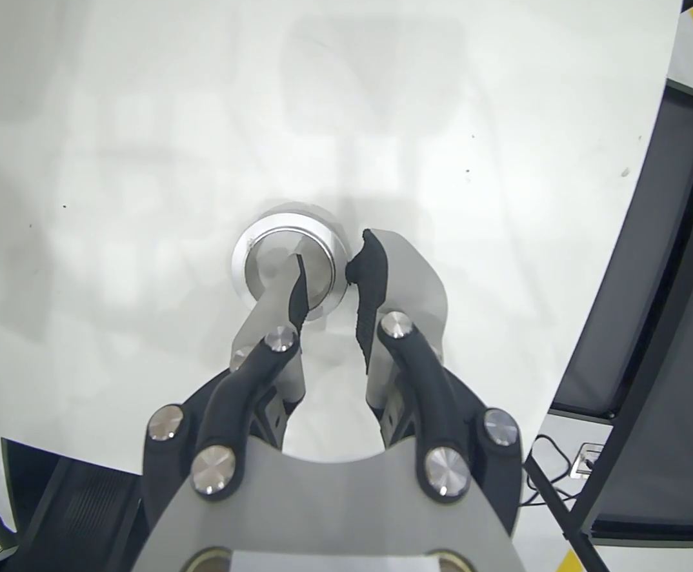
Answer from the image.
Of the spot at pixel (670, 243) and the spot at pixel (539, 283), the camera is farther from the spot at pixel (670, 243).
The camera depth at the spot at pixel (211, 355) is 0.15 m.
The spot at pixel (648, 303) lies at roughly 0.67 m from the camera.
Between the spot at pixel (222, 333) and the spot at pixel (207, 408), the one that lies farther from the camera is the spot at pixel (222, 333).
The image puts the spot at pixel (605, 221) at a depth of 0.13 m.
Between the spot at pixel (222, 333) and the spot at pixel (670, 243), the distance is 0.93 m.
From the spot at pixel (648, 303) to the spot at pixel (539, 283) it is 0.80 m.
